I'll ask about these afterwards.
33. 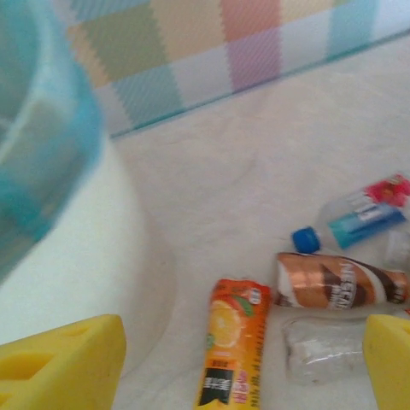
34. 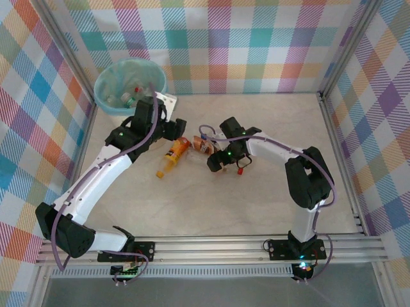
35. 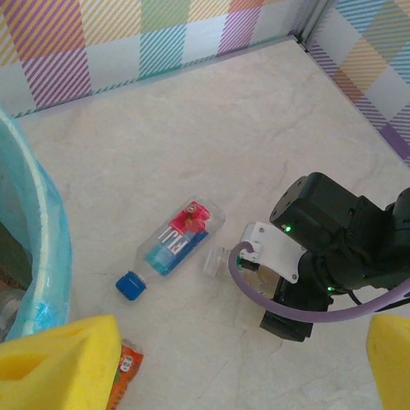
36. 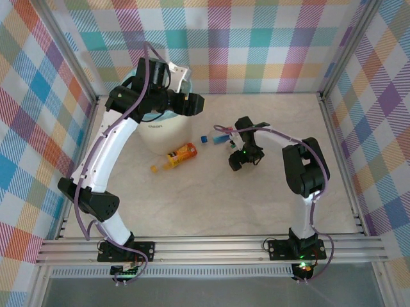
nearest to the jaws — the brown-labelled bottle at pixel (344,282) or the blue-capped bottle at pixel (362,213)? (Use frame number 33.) the brown-labelled bottle
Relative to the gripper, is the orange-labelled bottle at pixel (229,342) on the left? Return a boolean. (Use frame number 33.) true
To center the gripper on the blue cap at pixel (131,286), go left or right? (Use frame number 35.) left
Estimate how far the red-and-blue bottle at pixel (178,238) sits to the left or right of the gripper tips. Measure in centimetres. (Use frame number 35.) left 7.8 cm
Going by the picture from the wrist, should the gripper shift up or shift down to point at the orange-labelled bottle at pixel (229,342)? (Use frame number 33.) down
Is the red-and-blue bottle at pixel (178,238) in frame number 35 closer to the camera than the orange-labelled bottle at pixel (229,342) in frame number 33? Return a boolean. false
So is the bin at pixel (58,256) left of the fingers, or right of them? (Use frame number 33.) left
